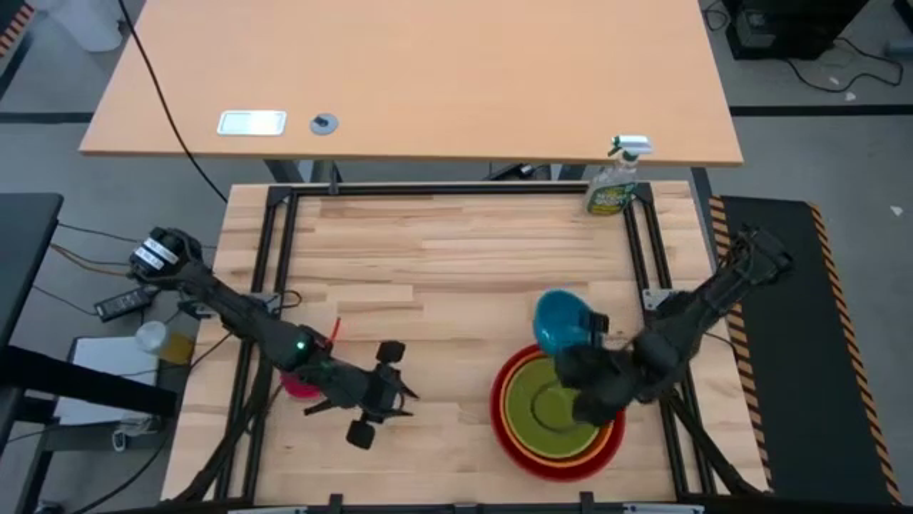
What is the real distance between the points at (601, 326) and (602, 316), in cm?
1.8
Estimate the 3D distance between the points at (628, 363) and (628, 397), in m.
0.047
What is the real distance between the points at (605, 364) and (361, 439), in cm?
41.1
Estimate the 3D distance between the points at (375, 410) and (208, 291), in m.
0.327
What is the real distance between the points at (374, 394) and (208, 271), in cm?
31.3
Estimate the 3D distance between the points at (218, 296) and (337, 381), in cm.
21.7
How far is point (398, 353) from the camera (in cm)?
80.1
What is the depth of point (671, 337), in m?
0.609
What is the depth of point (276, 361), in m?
0.694
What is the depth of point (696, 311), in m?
0.620
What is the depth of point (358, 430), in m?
0.752
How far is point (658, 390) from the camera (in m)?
0.615
